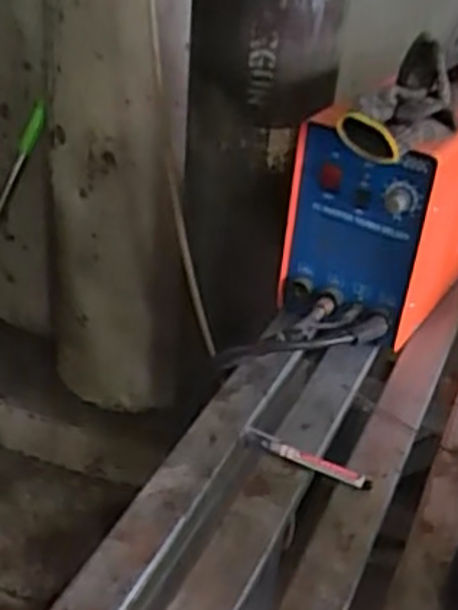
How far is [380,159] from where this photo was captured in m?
0.790

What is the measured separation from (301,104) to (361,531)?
22.41 inches

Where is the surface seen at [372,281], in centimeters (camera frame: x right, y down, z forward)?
(15.0, -2.5, 87.4)

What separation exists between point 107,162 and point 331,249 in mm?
669

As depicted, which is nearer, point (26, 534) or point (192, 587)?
point (192, 587)

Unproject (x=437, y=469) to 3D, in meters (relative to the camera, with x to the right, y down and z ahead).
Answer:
(0.193, 0.152, 0.758)

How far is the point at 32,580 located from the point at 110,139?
0.819 meters

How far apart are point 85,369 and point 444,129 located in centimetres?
111.2

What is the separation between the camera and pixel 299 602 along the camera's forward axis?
614 mm

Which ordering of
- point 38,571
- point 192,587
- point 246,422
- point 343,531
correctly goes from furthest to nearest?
point 38,571 > point 246,422 > point 343,531 > point 192,587

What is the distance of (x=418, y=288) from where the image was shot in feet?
2.894

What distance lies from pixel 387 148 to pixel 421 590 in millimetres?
397

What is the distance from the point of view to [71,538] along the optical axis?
1.625 metres

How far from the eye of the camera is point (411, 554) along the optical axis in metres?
0.665

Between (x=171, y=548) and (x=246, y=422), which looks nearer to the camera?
(x=171, y=548)

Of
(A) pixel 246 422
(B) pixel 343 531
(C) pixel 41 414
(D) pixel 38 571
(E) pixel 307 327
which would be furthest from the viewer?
(C) pixel 41 414

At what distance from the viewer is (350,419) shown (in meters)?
0.907

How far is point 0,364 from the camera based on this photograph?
1.862 metres

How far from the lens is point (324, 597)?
0.620 m

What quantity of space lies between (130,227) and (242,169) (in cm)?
39.0

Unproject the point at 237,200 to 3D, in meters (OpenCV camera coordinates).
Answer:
(0.013, -0.146, 1.195)

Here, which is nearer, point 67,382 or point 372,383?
point 372,383

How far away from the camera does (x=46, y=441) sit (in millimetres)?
1761
